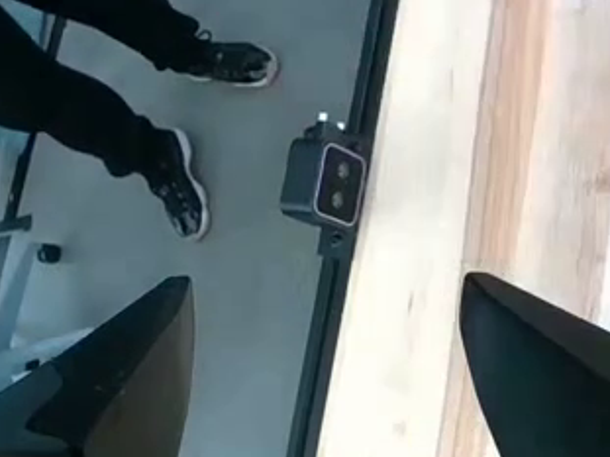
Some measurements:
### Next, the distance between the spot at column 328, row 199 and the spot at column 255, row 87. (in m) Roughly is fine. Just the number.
1.03

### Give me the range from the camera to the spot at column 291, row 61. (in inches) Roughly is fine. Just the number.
51

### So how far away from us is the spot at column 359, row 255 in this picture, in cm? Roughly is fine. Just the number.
39

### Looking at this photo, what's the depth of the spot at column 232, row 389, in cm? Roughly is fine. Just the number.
122

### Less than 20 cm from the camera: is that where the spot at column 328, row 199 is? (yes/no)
no

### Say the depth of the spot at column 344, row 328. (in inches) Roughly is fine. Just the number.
15

